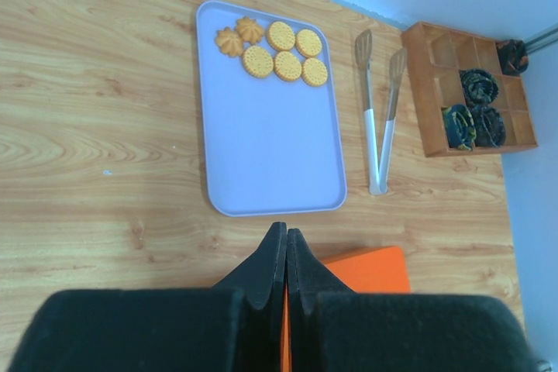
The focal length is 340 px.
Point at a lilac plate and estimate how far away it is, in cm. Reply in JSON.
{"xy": [274, 163], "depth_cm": 48.4}
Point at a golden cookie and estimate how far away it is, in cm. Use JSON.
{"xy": [281, 38], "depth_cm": 51.6}
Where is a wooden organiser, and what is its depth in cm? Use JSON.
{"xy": [448, 50], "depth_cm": 68.9}
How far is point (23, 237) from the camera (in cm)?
33.4
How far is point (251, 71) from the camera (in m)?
0.483
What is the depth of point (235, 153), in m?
0.457
